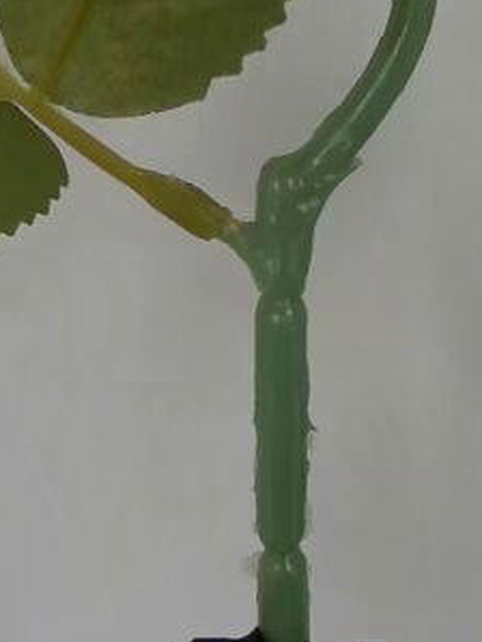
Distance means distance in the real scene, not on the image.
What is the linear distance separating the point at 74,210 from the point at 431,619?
153mm

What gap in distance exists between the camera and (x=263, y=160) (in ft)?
0.73

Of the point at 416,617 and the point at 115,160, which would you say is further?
the point at 416,617

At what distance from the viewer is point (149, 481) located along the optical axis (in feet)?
0.76

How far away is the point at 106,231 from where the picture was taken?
220 mm

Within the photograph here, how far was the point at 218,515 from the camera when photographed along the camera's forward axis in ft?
0.77

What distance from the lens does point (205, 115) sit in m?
0.22

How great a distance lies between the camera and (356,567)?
242 millimetres

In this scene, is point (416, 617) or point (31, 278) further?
point (416, 617)

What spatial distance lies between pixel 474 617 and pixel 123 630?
10.0 centimetres

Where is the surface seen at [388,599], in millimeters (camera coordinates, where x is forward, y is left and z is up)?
(244, -42, -79)

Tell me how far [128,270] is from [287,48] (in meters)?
0.07

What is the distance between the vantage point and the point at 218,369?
0.23 meters

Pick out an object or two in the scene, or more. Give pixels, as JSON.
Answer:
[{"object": "thin green plastic rose stem", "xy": [280, 414]}]

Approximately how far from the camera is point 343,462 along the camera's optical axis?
9.32 inches

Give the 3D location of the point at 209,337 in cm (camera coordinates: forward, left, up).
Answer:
(22.7, 0.8, -0.4)

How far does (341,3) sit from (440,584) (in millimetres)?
165
